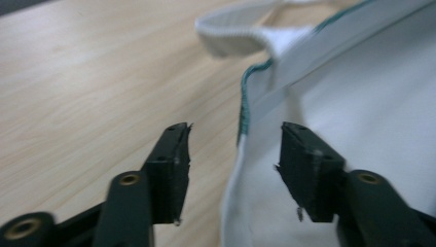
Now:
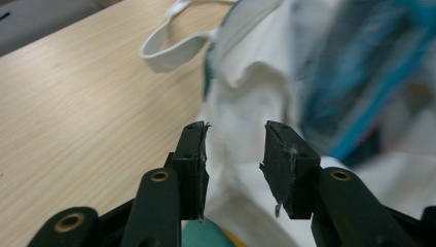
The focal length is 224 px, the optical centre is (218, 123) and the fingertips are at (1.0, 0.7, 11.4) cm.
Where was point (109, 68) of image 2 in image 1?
[129, 65]
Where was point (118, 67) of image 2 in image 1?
[143, 65]
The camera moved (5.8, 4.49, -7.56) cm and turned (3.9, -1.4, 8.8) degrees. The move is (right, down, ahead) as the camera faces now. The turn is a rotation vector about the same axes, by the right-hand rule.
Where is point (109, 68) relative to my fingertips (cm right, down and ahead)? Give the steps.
Match in image 1: (129, 65)
Lens distortion: small
With the camera's turn undone = (129, 65) rotated by (-3.9, 1.4, -8.8) degrees = (130, 95)
Disparity in y = 95 - 68 = 27 px
Pixels from centre = 95 - 123 = -28 px
Depth = (focal length * move down - pixels from centre * move ahead) / disparity = (224 * 4.49 - (-28) * (-7.56)) / 27 = (1005.76 - 211.68) / 27 = 794.08 / 27 = 29.4 cm
Right of the camera: about -14.4 cm
Down from the camera: about -7.3 cm
From the fingertips = (right, down, depth) - fingertips = (-14.4, -7.3, 29.4) - (1.0, 0.7, 11.4) = (-15.4, -8.0, 18.0) cm
Would the fingertips close on that exact spot? no
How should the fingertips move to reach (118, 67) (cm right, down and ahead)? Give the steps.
Match in image 1: (143, 65)
Lens distortion: small
With the camera's turn undone = (143, 65) rotated by (-3.9, 1.4, -8.8) degrees = (143, 93)
Disparity in y = 93 - 67 = 26 px
Pixels from centre = 93 - 123 = -30 px
Depth = (focal length * move down - pixels from centre * move ahead) / disparity = (224 * 4.49 - (-30) * (-7.56)) / 26 = (1005.76 - 226.8) / 26 = 778.96 / 26 = 30.0 cm
Right of the camera = (x - centre x) * depth / focal length = (118 - 218) * 30.0 / 224 = -13.4 cm
Down from the camera = (y - centre y) * depth / focal length = (67 - 123) * 30.0 / 224 = -7.5 cm
From the fingertips = (right, down, depth) - fingertips = (-13.4, -7.5, 30.0) - (1.0, 0.7, 11.4) = (-14.4, -8.2, 18.6) cm
Would the fingertips close on that exact spot? no
